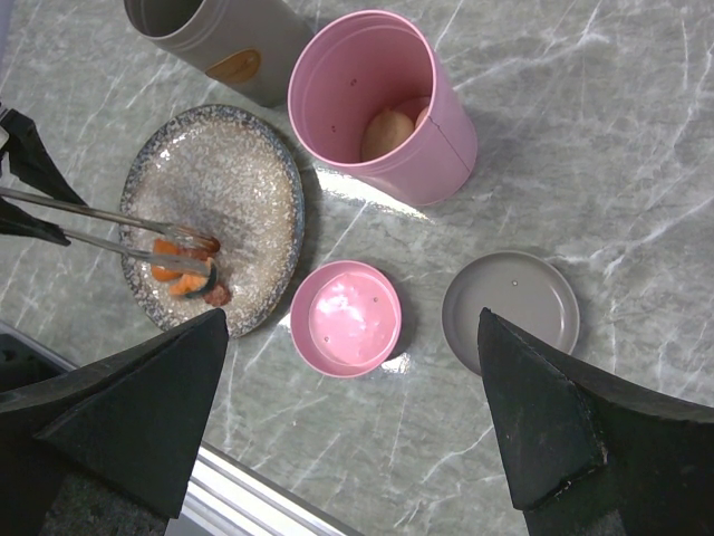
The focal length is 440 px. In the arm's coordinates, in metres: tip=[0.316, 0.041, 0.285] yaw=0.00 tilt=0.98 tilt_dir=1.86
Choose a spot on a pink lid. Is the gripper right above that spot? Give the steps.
Pink lid: pixel (346, 312)
Where the gripper would land: (479, 299)
Error right in the picture ≈ -0.131 m
Error up in the picture ≈ -0.015 m
Picture right, in the arm's axes = (cos(yaw), sin(yaw)) = (cos(0.00), sin(0.00)) = (1.000, 0.000)
Picture up, in the arm's axes = (-sin(yaw), cos(yaw)) = (0.000, 1.000)
Move = error right × picture right + error up × picture up = -0.131 × (1.000, 0.000) + (-0.015) × (0.000, 1.000) = (-0.131, -0.015) m
Target = tip + move = (0.316, 0.041) + (-0.131, -0.015) = (0.185, 0.026) m
Length of the move = √((-0.131)² + (-0.015)²) = 0.132 m
Lined up (within 0.02 m)? 0.132 ≥ 0.02, so no
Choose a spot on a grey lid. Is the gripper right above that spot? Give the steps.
Grey lid: pixel (514, 284)
Where the gripper would land: (479, 299)
Error right in the picture ≈ 0.031 m
Error up in the picture ≈ 0.014 m
Picture right, in the arm's axes = (cos(yaw), sin(yaw)) = (cos(0.00), sin(0.00)) = (1.000, 0.000)
Picture up, in the arm's axes = (-sin(yaw), cos(yaw)) = (0.000, 1.000)
Move = error right × picture right + error up × picture up = 0.031 × (1.000, 0.000) + 0.014 × (0.000, 1.000) = (0.031, 0.014) m
Target = tip + move = (0.316, 0.041) + (0.031, 0.014) = (0.347, 0.055) m
Length of the move = √(0.031² + 0.014²) = 0.034 m
Lined up (within 0.02 m)? 0.034 ≥ 0.02, so no
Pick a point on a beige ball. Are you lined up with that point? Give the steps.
Beige ball: pixel (387, 131)
Where the gripper would land: (479, 299)
Error right in the picture ≈ -0.073 m
Error up in the picture ≈ 0.151 m
Picture right, in the arm's axes = (cos(yaw), sin(yaw)) = (cos(0.00), sin(0.00)) = (1.000, 0.000)
Picture up, in the arm's axes = (-sin(yaw), cos(yaw)) = (0.000, 1.000)
Move = error right × picture right + error up × picture up = -0.073 × (1.000, 0.000) + 0.151 × (0.000, 1.000) = (-0.073, 0.151) m
Target = tip + move = (0.316, 0.041) + (-0.073, 0.151) = (0.243, 0.192) m
Length of the move = √((-0.073)² + 0.151²) = 0.168 m
Lined up (within 0.02 m)? 0.168 ≥ 0.02, so no
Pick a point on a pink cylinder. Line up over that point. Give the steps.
Pink cylinder: pixel (370, 61)
Where the gripper would land: (479, 299)
Error right in the picture ≈ -0.067 m
Error up in the picture ≈ 0.187 m
Picture right, in the arm's axes = (cos(yaw), sin(yaw)) = (cos(0.00), sin(0.00)) = (1.000, 0.000)
Picture up, in the arm's axes = (-sin(yaw), cos(yaw)) = (0.000, 1.000)
Move = error right × picture right + error up × picture up = -0.067 × (1.000, 0.000) + 0.187 × (0.000, 1.000) = (-0.067, 0.187) m
Target = tip + move = (0.316, 0.041) + (-0.067, 0.187) = (0.249, 0.228) m
Length of the move = √((-0.067)² + 0.187²) = 0.199 m
Lined up already (within 0.02 m)? 0.199 ≥ 0.02, so no
